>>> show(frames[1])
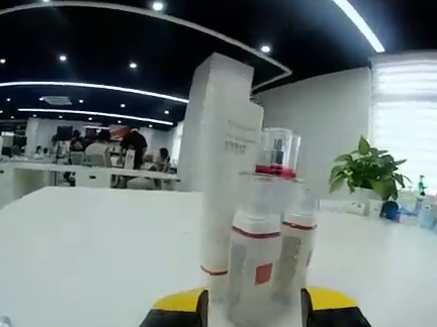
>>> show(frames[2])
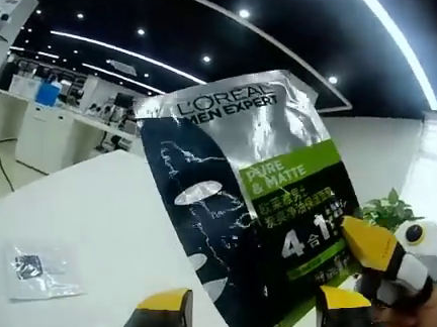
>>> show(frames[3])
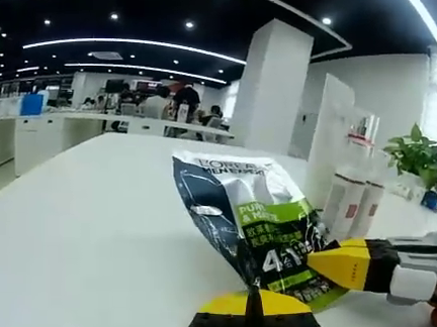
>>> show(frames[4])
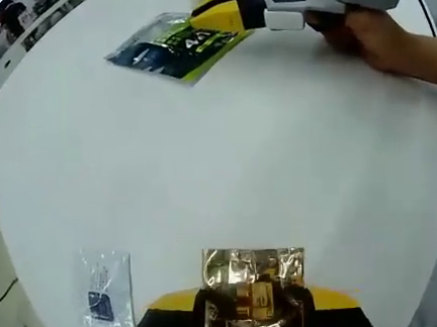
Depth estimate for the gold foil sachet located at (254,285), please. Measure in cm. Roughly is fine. 9 cm
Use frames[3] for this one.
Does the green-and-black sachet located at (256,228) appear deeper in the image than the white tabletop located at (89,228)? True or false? false
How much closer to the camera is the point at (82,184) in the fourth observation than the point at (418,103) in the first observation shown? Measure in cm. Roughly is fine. 130 cm
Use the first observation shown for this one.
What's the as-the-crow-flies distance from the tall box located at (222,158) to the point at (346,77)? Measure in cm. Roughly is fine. 288 cm
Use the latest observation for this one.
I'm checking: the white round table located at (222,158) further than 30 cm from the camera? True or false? false
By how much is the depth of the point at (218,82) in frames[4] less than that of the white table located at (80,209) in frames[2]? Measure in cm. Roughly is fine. 4 cm
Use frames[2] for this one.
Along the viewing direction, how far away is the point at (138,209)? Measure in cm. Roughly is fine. 30 cm
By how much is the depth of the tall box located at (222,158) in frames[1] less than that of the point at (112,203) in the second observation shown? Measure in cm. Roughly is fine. 11 cm
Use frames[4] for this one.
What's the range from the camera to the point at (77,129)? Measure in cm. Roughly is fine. 19 cm
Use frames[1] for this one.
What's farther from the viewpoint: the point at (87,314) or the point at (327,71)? the point at (327,71)
